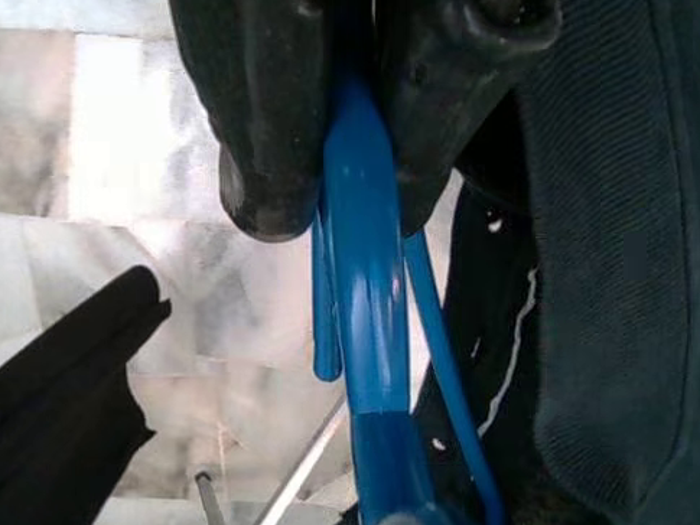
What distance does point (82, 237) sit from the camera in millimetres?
992

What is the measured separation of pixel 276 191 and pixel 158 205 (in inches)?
36.54

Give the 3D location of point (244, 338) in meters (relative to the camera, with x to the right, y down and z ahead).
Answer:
(-0.189, 0.135, 1.019)

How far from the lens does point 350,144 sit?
0.07 metres

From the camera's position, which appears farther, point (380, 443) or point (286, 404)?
point (286, 404)

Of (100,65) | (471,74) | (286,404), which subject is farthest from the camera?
(286,404)

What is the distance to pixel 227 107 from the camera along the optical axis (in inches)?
2.68

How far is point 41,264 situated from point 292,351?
0.49 metres

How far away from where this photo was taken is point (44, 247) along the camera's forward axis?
3.328ft

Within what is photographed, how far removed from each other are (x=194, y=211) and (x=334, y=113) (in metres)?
0.91

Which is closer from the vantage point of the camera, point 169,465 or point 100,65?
point 100,65

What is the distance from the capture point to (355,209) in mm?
65

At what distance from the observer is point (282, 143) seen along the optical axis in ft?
0.22

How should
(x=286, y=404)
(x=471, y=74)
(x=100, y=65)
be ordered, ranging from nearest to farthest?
1. (x=471, y=74)
2. (x=100, y=65)
3. (x=286, y=404)

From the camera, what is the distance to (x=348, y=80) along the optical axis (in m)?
0.07

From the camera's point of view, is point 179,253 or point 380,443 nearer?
point 380,443

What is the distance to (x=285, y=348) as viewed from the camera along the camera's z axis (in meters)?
1.01

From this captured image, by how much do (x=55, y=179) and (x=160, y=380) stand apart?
41.6cm

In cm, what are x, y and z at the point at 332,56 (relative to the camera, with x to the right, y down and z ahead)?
(-0.2, -2.3, 6.5)

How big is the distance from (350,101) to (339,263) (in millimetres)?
19

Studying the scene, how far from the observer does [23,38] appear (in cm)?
87.1

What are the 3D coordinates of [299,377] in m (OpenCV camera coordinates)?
(-0.092, 0.207, 1.034)

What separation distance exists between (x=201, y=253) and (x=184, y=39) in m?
0.93
